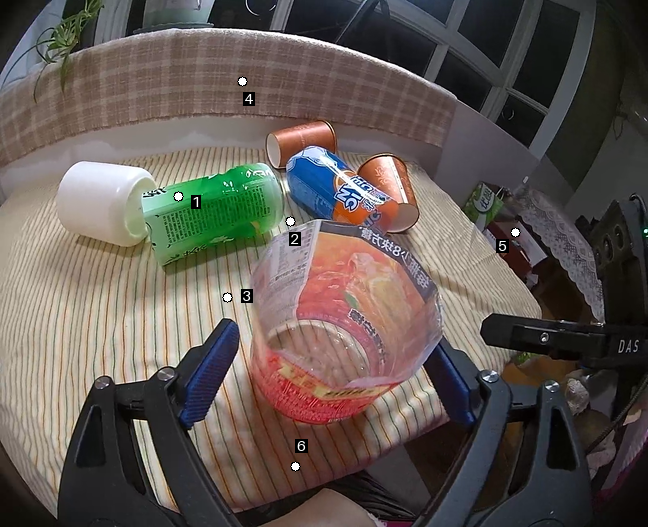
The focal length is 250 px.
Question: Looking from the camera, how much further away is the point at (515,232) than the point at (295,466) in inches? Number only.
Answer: 23.9

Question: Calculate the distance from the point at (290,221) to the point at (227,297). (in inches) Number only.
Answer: 4.5

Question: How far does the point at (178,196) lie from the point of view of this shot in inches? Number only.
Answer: 6.4

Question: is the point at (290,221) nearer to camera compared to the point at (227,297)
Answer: Nope

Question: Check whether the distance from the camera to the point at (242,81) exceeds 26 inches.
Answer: Nope

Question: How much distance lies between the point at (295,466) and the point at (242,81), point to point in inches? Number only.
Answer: 16.2

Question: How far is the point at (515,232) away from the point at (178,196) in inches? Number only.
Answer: 39.0

